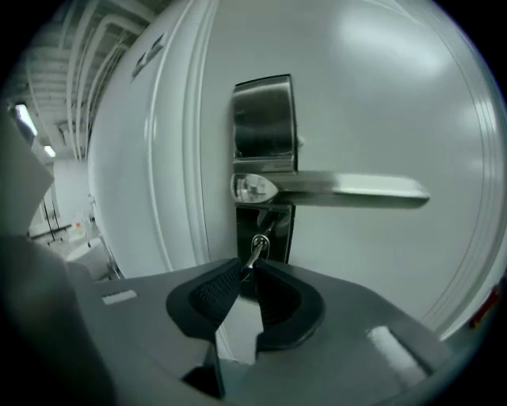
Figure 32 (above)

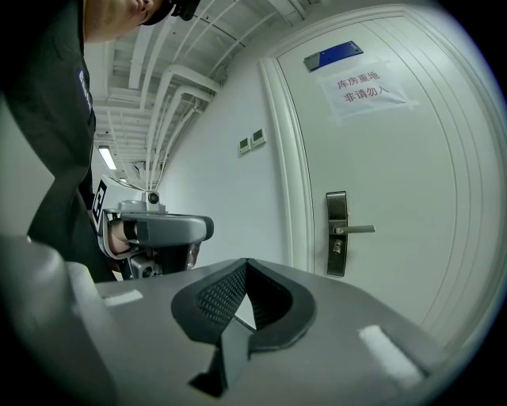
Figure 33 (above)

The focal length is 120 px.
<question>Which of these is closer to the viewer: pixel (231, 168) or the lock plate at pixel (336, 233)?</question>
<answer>The lock plate at pixel (336, 233) is nearer.</answer>
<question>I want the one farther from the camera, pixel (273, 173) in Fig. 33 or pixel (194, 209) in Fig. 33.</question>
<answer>Pixel (194, 209) in Fig. 33, it's more distant.</answer>
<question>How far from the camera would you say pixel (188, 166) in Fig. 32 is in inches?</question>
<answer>The camera is 6.2 inches from pixel (188, 166) in Fig. 32.</answer>
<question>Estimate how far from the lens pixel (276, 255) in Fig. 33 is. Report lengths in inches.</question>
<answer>That's 23.0 inches.</answer>
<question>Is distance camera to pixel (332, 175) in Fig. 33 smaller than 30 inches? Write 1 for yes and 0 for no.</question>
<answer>1</answer>
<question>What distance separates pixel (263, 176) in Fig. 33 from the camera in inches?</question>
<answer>24.1 inches, roughly.</answer>
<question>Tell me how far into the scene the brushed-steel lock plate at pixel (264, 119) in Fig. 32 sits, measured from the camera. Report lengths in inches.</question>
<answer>Maybe 4.3 inches.</answer>
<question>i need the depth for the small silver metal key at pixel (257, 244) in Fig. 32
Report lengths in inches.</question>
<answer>5.5 inches.</answer>
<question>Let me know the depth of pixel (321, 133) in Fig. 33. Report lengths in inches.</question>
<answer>The camera is 15.9 inches from pixel (321, 133) in Fig. 33.</answer>
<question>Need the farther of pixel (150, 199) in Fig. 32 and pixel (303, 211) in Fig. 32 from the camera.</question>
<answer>The more distant is pixel (150, 199) in Fig. 32.</answer>
